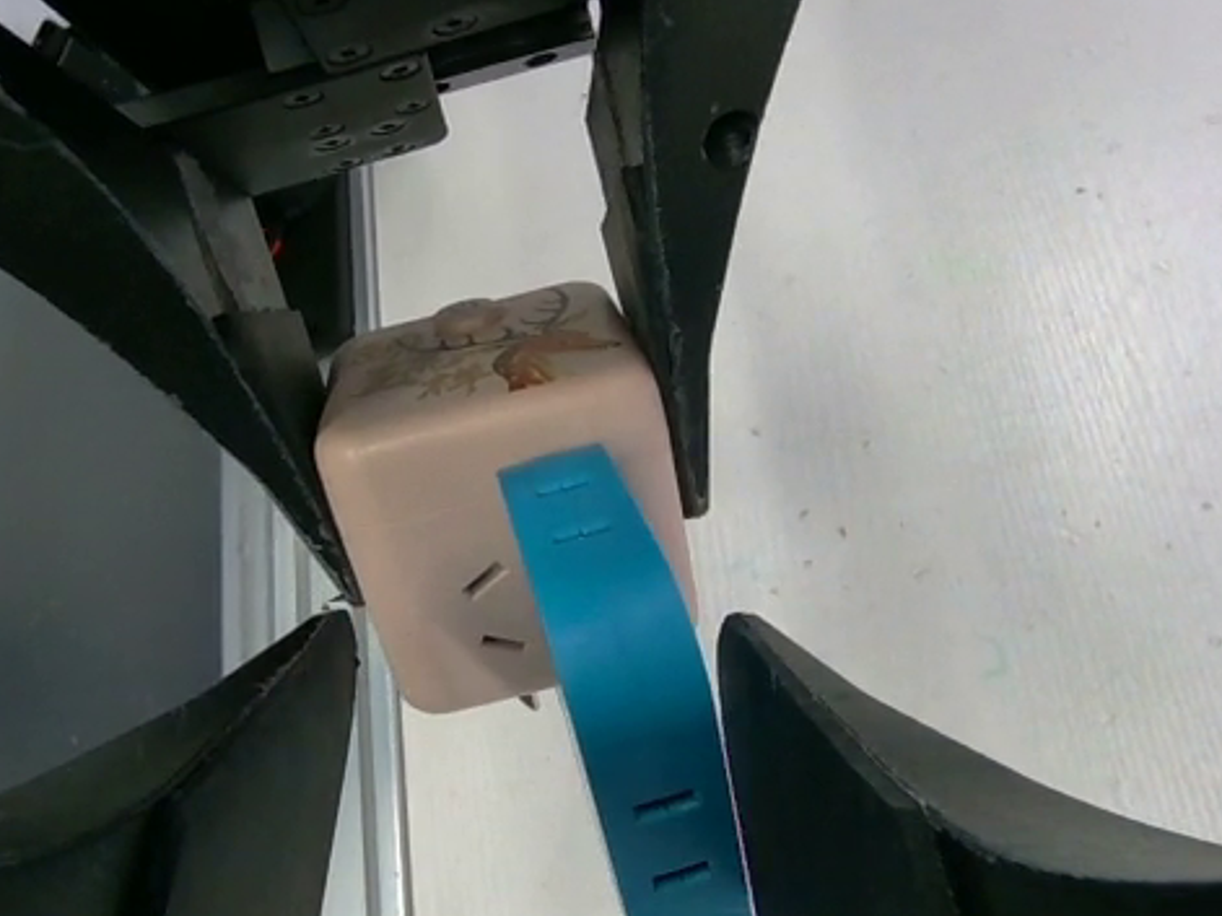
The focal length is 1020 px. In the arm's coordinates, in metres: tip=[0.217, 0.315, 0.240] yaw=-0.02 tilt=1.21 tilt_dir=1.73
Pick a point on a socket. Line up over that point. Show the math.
Socket: pixel (450, 502)
Going straight down, the gripper lands at: (819, 742)
Offset right in the picture: about -0.015 m
Offset up in the picture: about 0.023 m
Picture right, in the arm's axes = (cos(yaw), sin(yaw)) = (cos(-0.02), sin(-0.02)) = (1.000, -0.020)
Picture up, in the arm's axes = (-sin(yaw), cos(yaw)) = (0.020, 1.000)
Move = offset right * picture right + offset up * picture up = -0.015 * (1.000, -0.020) + 0.023 * (0.020, 1.000) = (-0.015, 0.023) m
Goal = tip + move = (0.217, 0.315) + (-0.015, 0.023) = (0.202, 0.338) m
Length of the move = sqrt((-0.015)^2 + 0.023^2) = 0.027 m
Lined up to begin with (within 0.02 m)? 0.027 >= 0.02, so no
